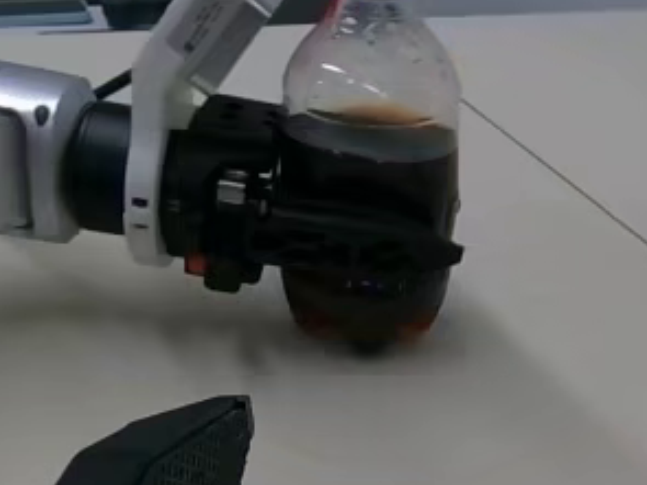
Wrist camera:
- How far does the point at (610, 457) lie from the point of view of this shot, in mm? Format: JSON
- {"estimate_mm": 287}
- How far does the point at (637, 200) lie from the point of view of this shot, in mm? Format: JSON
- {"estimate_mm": 477}
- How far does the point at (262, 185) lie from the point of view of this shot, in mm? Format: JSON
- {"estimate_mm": 312}
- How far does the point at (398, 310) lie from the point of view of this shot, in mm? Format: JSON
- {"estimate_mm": 328}
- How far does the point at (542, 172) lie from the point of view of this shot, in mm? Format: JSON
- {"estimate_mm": 508}
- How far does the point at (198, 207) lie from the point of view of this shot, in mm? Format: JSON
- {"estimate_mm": 311}
